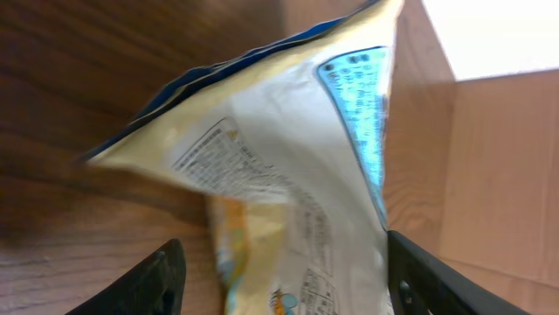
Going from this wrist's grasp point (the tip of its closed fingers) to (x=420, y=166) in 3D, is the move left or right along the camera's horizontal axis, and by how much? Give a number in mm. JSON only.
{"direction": "right", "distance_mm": 249}

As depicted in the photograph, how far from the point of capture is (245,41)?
176 millimetres

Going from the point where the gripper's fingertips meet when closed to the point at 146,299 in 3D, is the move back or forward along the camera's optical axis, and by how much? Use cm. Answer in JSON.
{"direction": "back", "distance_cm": 2.3}

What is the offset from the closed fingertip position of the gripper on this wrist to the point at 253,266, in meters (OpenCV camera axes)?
(-0.013, 0.029, 0.069)

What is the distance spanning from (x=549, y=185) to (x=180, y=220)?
717mm

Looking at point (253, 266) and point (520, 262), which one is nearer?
point (253, 266)

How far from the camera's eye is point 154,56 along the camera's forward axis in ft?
0.44

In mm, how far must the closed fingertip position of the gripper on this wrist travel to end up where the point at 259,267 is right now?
73

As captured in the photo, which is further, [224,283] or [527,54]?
[527,54]

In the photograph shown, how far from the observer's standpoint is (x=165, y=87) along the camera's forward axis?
0.444 ft

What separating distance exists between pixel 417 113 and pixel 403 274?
433 millimetres

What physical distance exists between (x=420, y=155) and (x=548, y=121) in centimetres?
32.4

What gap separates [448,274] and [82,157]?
13.1 centimetres

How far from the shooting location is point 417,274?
78 millimetres

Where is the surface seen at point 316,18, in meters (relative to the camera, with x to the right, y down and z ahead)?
(0.033, -0.113, 0.232)

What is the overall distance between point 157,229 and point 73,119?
61 mm

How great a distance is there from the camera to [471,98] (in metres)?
0.66

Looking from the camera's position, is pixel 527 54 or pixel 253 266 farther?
pixel 527 54

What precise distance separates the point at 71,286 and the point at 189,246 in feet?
0.17

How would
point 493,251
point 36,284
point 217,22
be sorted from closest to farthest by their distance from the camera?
point 36,284 < point 217,22 < point 493,251

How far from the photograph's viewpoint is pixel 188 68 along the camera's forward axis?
0.15 meters

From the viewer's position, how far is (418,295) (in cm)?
7.9

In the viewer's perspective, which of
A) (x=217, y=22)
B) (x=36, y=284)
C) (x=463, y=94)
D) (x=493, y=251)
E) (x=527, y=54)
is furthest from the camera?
(x=463, y=94)

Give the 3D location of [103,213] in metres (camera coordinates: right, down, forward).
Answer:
(-0.074, 0.024, 0.120)

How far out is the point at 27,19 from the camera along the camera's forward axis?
9.9 cm

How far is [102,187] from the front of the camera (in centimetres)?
11.9

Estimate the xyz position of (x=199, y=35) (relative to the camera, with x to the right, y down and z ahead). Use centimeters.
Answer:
(-4.1, -6.5, 15.1)
